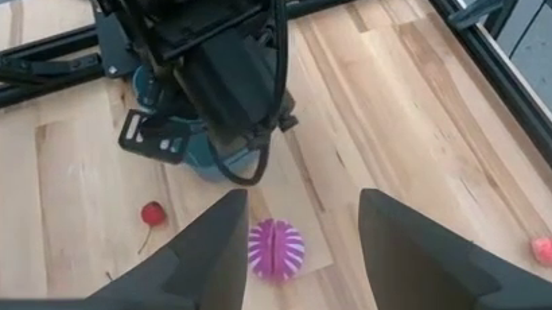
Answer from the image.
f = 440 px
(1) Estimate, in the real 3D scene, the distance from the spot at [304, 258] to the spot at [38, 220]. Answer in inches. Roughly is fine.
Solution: 11
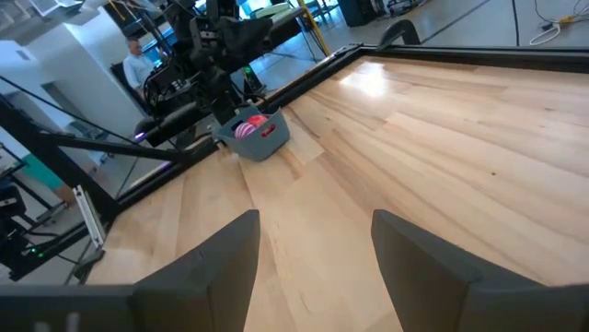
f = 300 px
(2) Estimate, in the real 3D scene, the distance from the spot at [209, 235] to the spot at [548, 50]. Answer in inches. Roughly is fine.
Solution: 20
